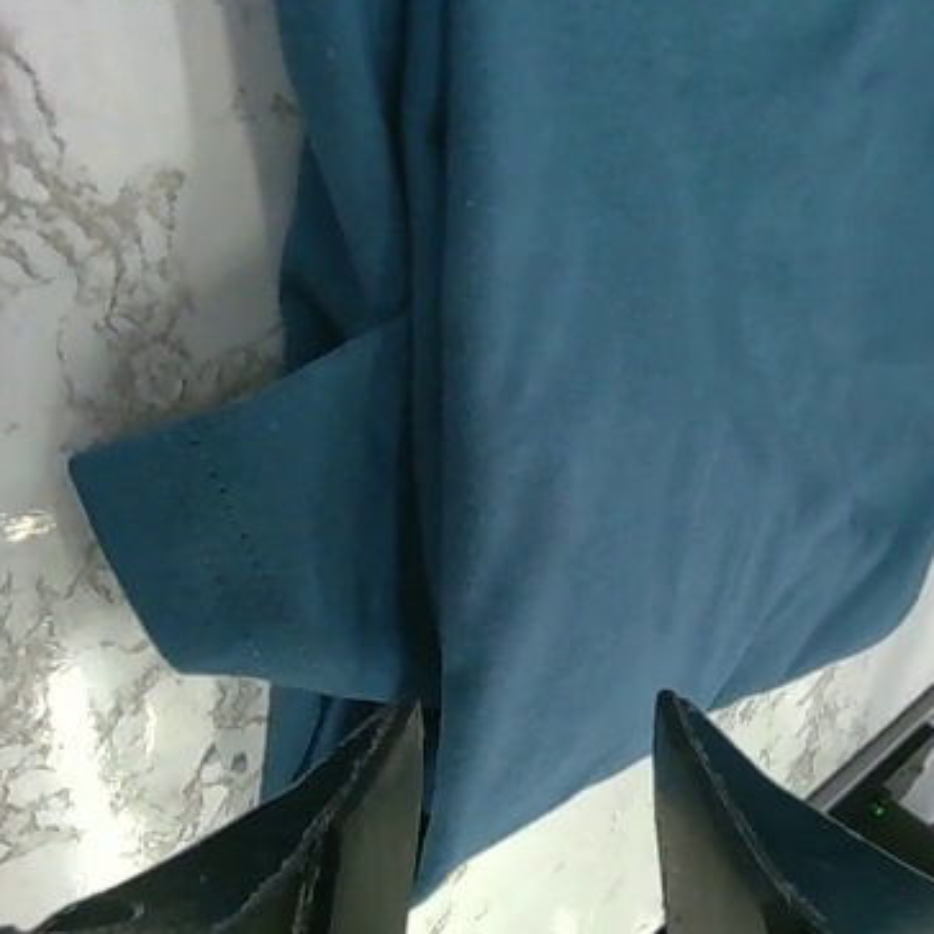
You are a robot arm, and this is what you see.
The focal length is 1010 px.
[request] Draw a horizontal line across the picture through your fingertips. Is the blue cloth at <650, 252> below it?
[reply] no
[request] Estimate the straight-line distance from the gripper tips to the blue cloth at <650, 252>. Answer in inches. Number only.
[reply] 3
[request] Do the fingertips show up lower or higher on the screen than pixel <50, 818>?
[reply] higher
